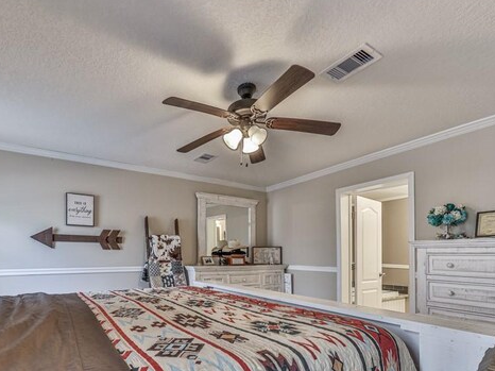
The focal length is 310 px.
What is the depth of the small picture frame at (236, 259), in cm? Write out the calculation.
Edges: (225, 259), (246, 259)
Real size ≈ 30.7 cm
Size in pixels = 246 − 225 = 21 px
Depth = focal length × real size ÷ size in pixels = 310 × 30.7 ÷ 21 = 453.2 cm
